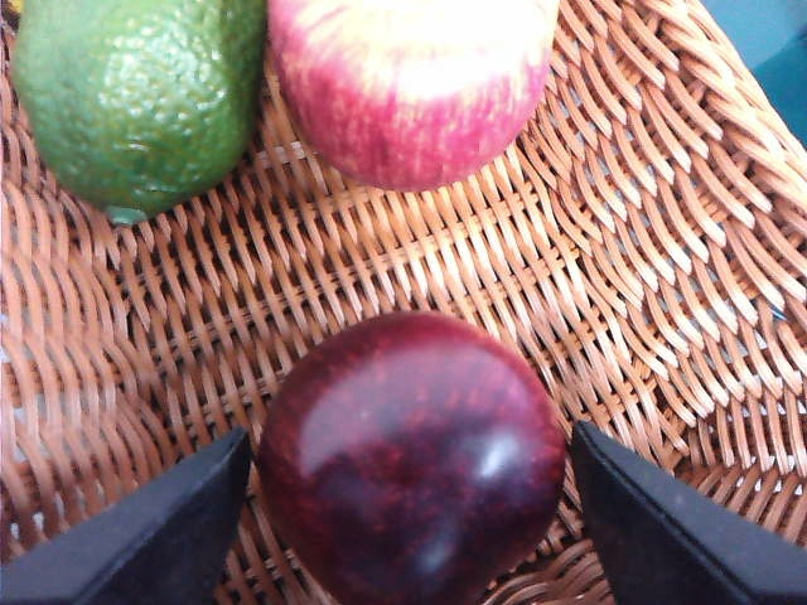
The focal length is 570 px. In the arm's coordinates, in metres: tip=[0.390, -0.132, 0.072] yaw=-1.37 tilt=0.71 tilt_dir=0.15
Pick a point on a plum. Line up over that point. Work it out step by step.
Plum: at (411, 461)
Where the gripper would land: (417, 440)
Offset right in the image ~ -0.002 m
Offset up in the image ~ -0.007 m
Image right, in the arm's axes = (cos(yaw), sin(yaw)) = (cos(-1.37), sin(-1.37)) = (0.199, -0.980)
Image up, in the arm's axes = (-sin(yaw), cos(yaw)) = (0.980, 0.199)
Move = offset right * image right + offset up * image up = -0.002 * (0.199, -0.980) + (-0.007) * (0.980, 0.199) = (-0.007, 0.001) m
Goal = tip + move = (0.390, -0.132) + (-0.007, 0.001) = (0.383, -0.131) m
Length of the move = sqrt((-0.007)**2 + 0.001**2) = 0.007 m
Lined up before the move (within 0.02 m)? 0.007 < 0.02, so yes
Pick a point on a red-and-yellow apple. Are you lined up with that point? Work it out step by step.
Red-and-yellow apple: at (404, 87)
Where the gripper would land: (417, 440)
Offset right in the image ~ -0.004 m
Offset up in the image ~ 0.067 m
Image right, in the arm's axes = (cos(yaw), sin(yaw)) = (cos(-1.37), sin(-1.37)) = (0.199, -0.980)
Image up, in the arm's axes = (-sin(yaw), cos(yaw)) = (0.980, 0.199)
Move = offset right * image right + offset up * image up = -0.004 * (0.199, -0.980) + 0.067 * (0.980, 0.199) = (0.065, 0.017) m
Goal = tip + move = (0.390, -0.132) + (0.065, 0.017) = (0.455, -0.115) m
Length of the move = sqrt(0.065**2 + 0.017**2) = 0.067 m
Lined up (within 0.02 m)? 0.067 >= 0.02, so no
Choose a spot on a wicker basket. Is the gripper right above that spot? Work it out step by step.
Wicker basket: at (605, 253)
Where the gripper would land: (417, 440)
Offset right in the image ~ 0.057 m
Offset up in the image ~ 0.057 m
Image right, in the arm's axes = (cos(yaw), sin(yaw)) = (cos(-1.37), sin(-1.37)) = (0.199, -0.980)
Image up, in the arm's axes = (-sin(yaw), cos(yaw)) = (0.980, 0.199)
Move = offset right * image right + offset up * image up = 0.057 * (0.199, -0.980) + 0.057 * (0.980, 0.199) = (0.067, -0.045) m
Goal = tip + move = (0.390, -0.132) + (0.067, -0.045) = (0.457, -0.177) m
Length of the move = sqrt(0.067**2 + (-0.045)**2) = 0.081 m
Lined up (within 0.02 m)? 0.081 >= 0.02, so no
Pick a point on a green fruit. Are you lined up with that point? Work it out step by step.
Green fruit: at (133, 96)
Where the gripper would land: (417, 440)
Offset right in the image ~ -0.063 m
Offset up in the image ~ 0.071 m
Image right, in the arm's axes = (cos(yaw), sin(yaw)) = (cos(-1.37), sin(-1.37)) = (0.199, -0.980)
Image up, in the arm's axes = (-sin(yaw), cos(yaw)) = (0.980, 0.199)
Move = offset right * image right + offset up * image up = -0.063 * (0.199, -0.980) + 0.071 * (0.980, 0.199) = (0.057, 0.076) m
Goal = tip + move = (0.390, -0.132) + (0.057, 0.076) = (0.447, -0.056) m
Length of the move = sqrt(0.057**2 + 0.076**2) = 0.095 m
Lined up (within 0.02 m)? 0.095 >= 0.02, so no
